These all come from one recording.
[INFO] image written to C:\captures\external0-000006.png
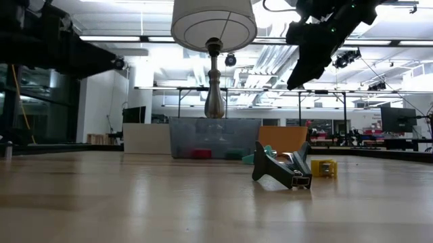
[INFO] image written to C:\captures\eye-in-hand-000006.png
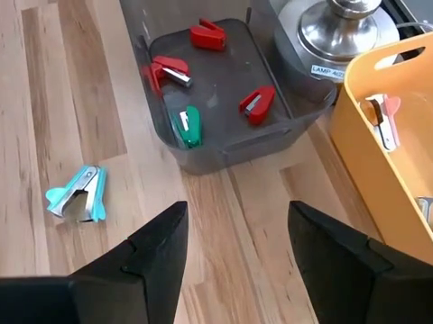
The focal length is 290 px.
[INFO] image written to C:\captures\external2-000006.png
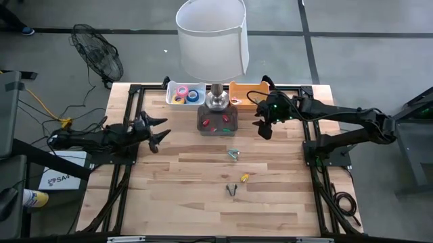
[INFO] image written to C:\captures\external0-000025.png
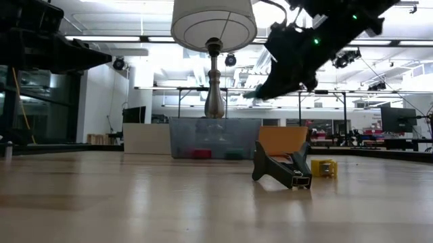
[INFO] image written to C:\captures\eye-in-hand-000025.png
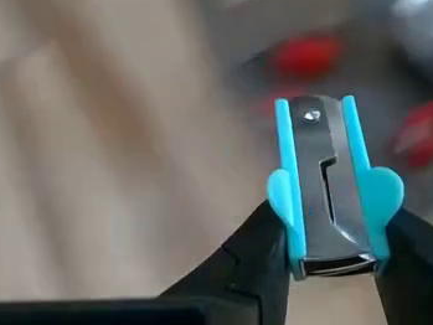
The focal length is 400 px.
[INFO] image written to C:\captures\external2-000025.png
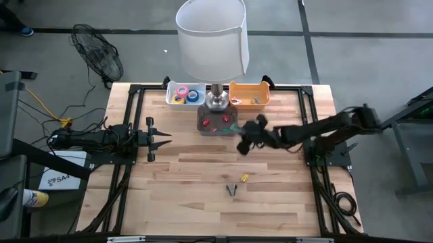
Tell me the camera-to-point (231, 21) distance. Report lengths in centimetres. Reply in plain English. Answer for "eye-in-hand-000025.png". The depth is 34.0 cm.
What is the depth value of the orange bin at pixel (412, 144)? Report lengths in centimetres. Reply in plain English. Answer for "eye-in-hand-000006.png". That's 28.3 cm.
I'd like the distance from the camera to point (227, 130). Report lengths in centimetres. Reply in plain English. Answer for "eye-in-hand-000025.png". Roughly 28.0 cm from the viewpoint.
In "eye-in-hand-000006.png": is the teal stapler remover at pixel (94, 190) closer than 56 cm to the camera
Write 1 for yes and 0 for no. 1
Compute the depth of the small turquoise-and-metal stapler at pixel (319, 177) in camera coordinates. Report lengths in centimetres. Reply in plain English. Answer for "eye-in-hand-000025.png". Close to 9.7 cm.
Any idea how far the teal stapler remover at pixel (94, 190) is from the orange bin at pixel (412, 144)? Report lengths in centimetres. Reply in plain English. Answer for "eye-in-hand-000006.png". Roughly 30.4 cm in a straight line.
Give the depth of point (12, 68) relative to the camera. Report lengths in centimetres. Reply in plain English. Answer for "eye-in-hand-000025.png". Maybe 33.6 cm.
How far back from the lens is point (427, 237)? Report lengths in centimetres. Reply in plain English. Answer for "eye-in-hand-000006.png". Roughly 18.5 cm.
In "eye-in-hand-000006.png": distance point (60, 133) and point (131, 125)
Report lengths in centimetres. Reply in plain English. Just about 7.3 cm.
